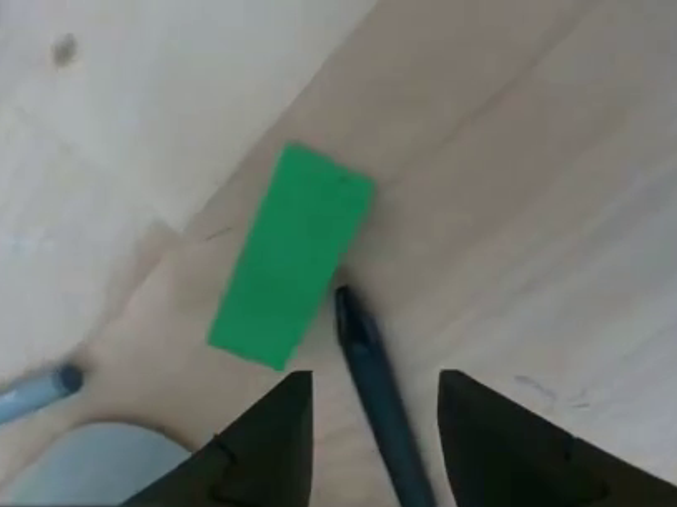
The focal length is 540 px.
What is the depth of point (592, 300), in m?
0.12
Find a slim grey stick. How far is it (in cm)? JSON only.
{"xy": [45, 389], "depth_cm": 13.4}
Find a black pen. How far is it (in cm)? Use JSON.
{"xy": [355, 324], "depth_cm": 12.1}
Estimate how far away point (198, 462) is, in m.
0.07
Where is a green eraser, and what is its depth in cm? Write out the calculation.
Pixel: (315, 205)
Endpoints: (247, 241), (331, 276)
Span in the image = √((331 − 247)² + (276 − 241)²) = 91 px
Physical span ≈ 1.9 cm
Distance from the camera = focal length × physical span / span in the image = 540 × 1.9 / 91 = 11.3 cm
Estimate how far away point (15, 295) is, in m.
0.13
